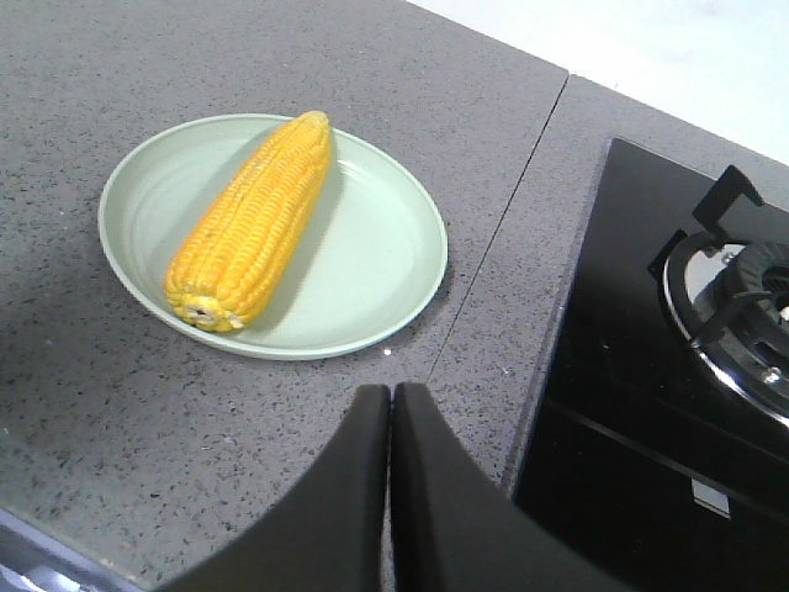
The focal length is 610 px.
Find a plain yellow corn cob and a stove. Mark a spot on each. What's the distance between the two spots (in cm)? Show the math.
Plain yellow corn cob: pixel (226, 270), depth ≈ 29.6 cm
Stove: pixel (656, 465), depth ≈ 32.0 cm
Offset in the image plane ≈ 24.0 cm
Depth offset = 32.0 - 29.6 = 2.4 cm
Straight-line distance = sqrt(offset in the image plane^2 + depth offset^2) = sqrt(24.0^2 + 2.4^2) = 24.1 cm
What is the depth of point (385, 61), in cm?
54.0
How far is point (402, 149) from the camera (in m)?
0.458
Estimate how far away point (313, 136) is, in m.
0.376
